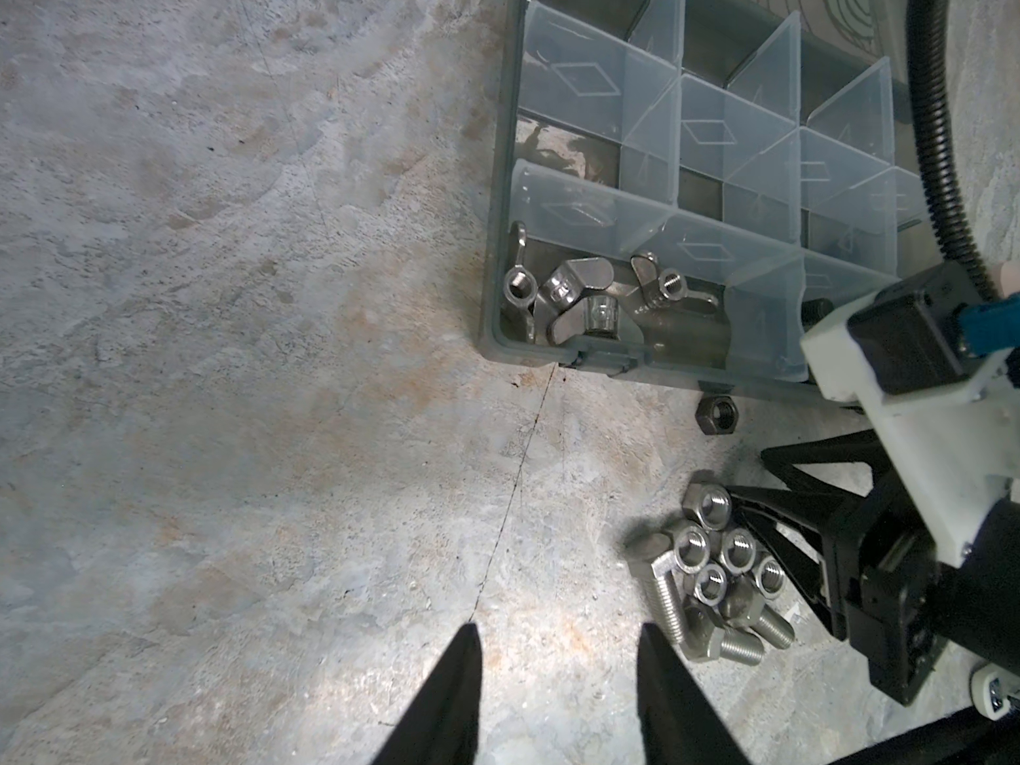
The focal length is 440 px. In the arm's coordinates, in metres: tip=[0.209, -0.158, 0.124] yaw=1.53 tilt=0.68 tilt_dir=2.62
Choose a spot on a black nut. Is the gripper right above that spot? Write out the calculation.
Black nut: pixel (718, 411)
Spot straight below the gripper: (463, 541)
Gap right in the image ≈ 0.149 m
Gap up in the image ≈ 0.060 m
Image right, in the arm's axes = (cos(yaw), sin(yaw)) = (cos(1.53), sin(1.53)) = (0.041, 0.999)
Image up, in the arm's axes = (-sin(yaw), cos(yaw)) = (-0.999, 0.041)
Move = gap right × image right + gap up × image up = 0.149 × (0.041, 0.999) + 0.060 × (-0.999, 0.041) = (-0.054, 0.151) m
Goal = tip + move = (0.209, -0.158) + (-0.054, 0.151) = (0.155, -0.007) m
Length of the move = √((-0.054)² + 0.151²) = 0.160 m
Lined up (within 0.02 m)? 0.160 ≥ 0.02, so no
